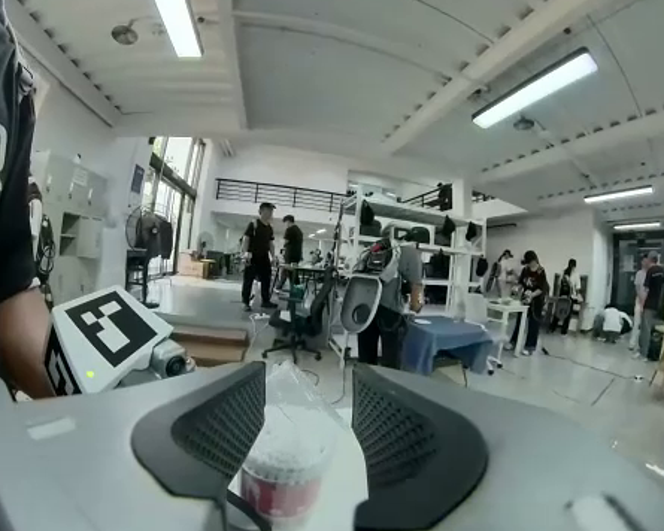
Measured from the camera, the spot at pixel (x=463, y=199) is 3.3m away.
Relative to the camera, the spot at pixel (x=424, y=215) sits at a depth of 2.6m.
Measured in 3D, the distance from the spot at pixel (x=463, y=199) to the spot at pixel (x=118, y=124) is 5.3m.
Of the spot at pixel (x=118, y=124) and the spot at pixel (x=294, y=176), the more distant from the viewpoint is the spot at pixel (x=294, y=176).
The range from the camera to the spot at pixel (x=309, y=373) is 2.2m.
